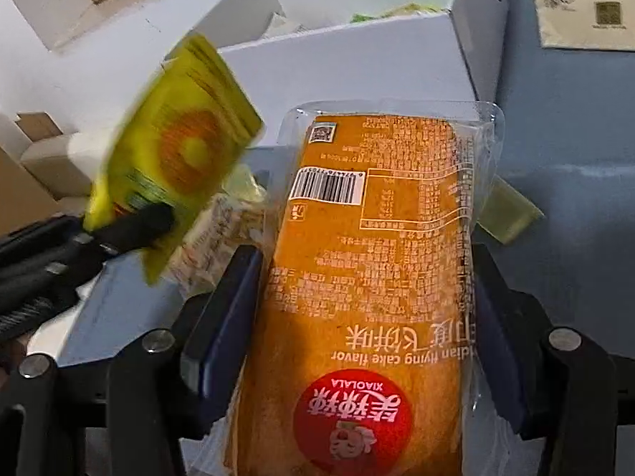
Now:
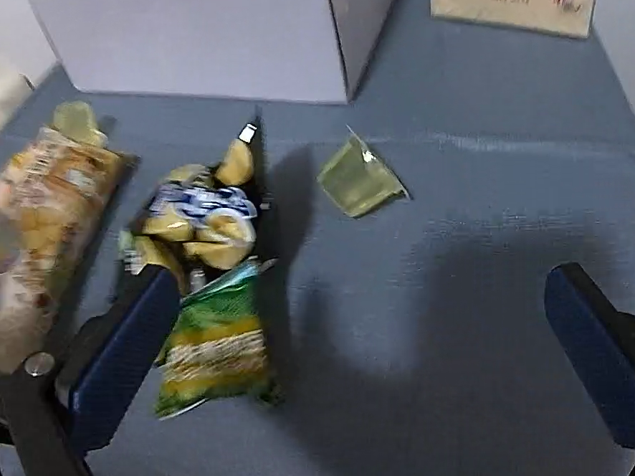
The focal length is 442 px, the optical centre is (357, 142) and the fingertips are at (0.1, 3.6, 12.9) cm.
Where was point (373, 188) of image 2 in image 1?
[519, 219]
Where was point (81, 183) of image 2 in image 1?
[259, 239]
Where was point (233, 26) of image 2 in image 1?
[377, 84]
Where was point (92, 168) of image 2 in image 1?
[265, 224]
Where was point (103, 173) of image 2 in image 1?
[273, 225]
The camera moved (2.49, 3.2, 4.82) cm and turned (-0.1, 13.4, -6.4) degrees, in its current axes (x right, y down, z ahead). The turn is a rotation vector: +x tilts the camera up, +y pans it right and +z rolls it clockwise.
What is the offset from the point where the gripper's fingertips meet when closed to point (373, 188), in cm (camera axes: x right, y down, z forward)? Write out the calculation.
In image 1: (519, 219)
Lens distortion: too large to triangulate
Depth by eye ~ 23.3 cm
Right of the camera = (x - centre x) * depth / focal length = (373 - 357) * 23.3 / 442 = 0.8 cm
Down from the camera = (y - centre y) * depth / focal length = (188 - 142) * 23.3 / 442 = 2.4 cm
Offset = (right, down, depth) - fingertips = (0.8, 2.4, 23.3) - (0.1, 3.6, 12.9) = (0.7, -1.2, 10.4) cm
Between the fingers? no
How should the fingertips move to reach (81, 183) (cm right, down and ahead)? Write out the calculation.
In image 1: (259, 239)
Lens distortion: too large to triangulate
Depth by eye ~ 23.2 cm
Right of the camera ~ -16.9 cm
Down from the camera ~ 2.6 cm
Offset = (right, down, depth) - fingertips = (-16.9, 2.6, 23.2) - (0.1, 3.6, 12.9) = (-17.0, -1.0, 10.3) cm
Between the fingers? no
